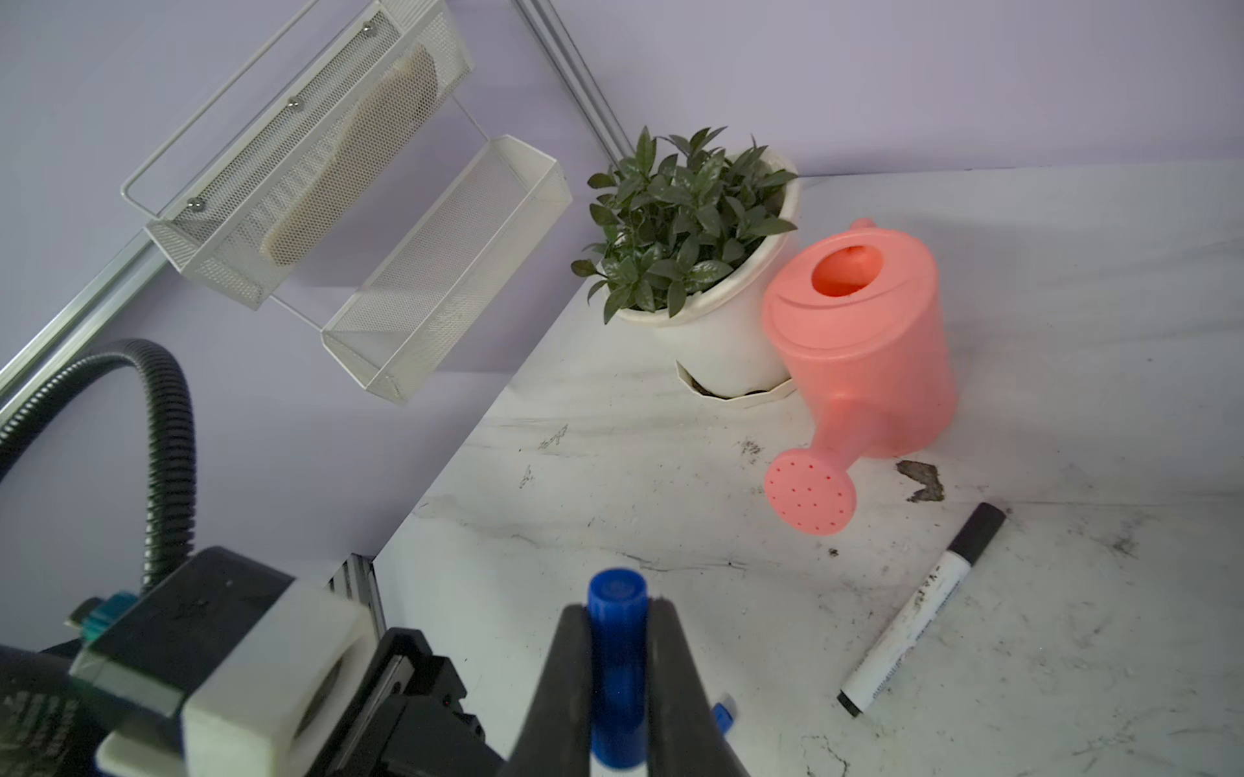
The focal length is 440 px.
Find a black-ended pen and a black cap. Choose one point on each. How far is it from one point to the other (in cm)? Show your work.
Black-ended pen: at (922, 608), depth: about 24.4 cm
Black cap: at (969, 543), depth: about 24.8 cm
Difference across the image: about 4.4 cm
Depth difference = 24.8 - 24.4 = 0.4 cm
Total distance = sqrt(difference across the image^2 + depth difference^2) = sqrt(4.4^2 + 0.4^2) = 4.4 cm
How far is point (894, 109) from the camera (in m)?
0.401
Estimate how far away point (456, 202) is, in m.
0.581
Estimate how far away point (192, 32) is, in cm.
42.6
